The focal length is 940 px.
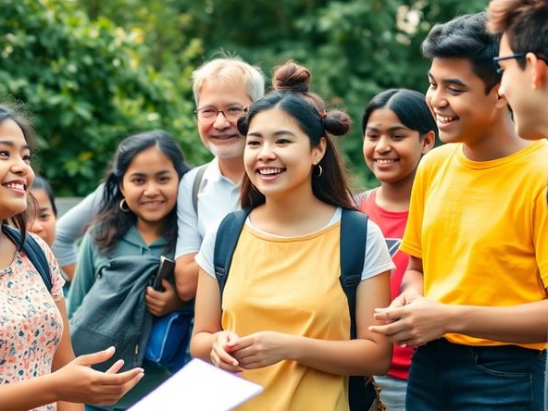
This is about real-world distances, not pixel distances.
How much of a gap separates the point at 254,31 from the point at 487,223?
10885 mm

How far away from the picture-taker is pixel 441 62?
136 inches

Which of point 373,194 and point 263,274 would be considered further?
point 373,194

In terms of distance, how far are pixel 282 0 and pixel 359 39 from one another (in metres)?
1.59

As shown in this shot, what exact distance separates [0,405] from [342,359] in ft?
3.96

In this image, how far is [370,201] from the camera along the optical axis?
432cm

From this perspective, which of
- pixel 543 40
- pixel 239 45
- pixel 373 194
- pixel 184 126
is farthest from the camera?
pixel 239 45

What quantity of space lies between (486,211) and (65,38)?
542 cm

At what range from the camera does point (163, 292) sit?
4.11 metres

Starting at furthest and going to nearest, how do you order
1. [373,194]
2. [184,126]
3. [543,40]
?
[184,126] > [373,194] > [543,40]

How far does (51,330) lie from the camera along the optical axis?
3032 millimetres

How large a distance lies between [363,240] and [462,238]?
0.37 meters

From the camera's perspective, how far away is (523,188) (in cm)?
325

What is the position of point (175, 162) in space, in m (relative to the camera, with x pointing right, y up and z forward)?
(-0.48, 0.21, 4.57)

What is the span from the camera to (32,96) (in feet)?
24.5

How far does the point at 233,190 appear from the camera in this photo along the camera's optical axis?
4.22 meters

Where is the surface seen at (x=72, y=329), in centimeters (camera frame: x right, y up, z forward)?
(-92, -56, 422)

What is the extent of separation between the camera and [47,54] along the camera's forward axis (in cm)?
791

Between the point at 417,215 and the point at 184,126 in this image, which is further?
the point at 184,126

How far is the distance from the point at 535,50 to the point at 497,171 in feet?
2.94

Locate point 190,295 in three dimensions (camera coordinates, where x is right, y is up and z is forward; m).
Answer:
(-0.37, -0.40, 4.10)

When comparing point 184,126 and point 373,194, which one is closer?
point 373,194

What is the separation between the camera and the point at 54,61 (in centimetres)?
782
